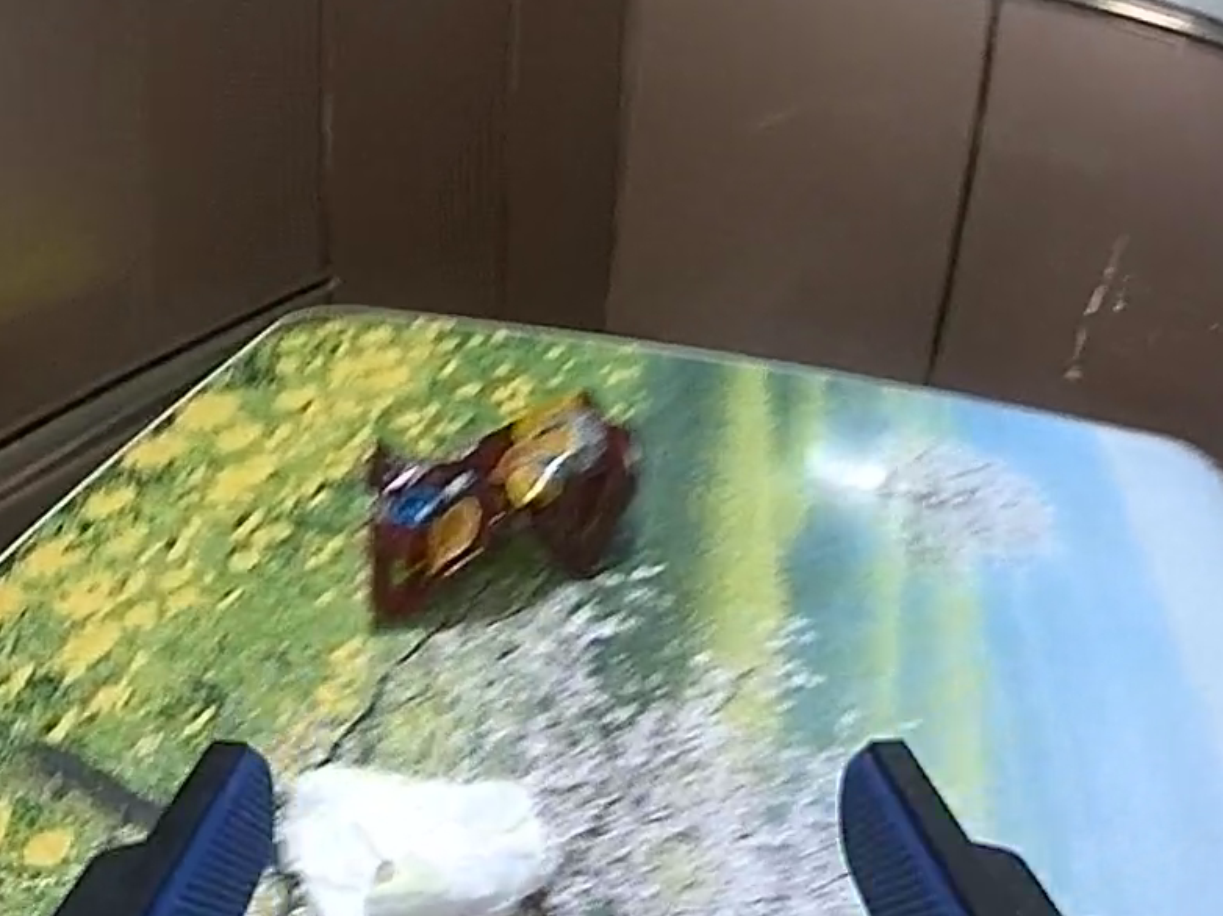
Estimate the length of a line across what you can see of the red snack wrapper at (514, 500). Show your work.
Actual size ~ 10.5 cm
Opposite edges: (367, 533), (636, 473)
Size in the image = sqrt((636 - 367)**2 + (533 - 473)**2) = 276 px
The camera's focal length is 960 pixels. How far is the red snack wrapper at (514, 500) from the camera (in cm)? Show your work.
Distance from the camera = focal length * actual size / size in the image = 960 * 10.5 / 276 = 36.5 cm
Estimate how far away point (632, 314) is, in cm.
131.8
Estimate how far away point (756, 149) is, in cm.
113.2
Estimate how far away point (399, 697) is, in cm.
31.0
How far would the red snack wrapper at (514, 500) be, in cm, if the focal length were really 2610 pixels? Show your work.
Distance from the camera = focal length * actual size / size in the image = 2610 * 10.5 / 276 = 99.3 cm
